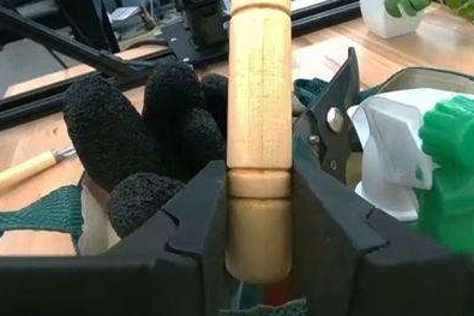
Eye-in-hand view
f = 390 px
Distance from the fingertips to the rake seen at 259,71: 2.9 centimetres.
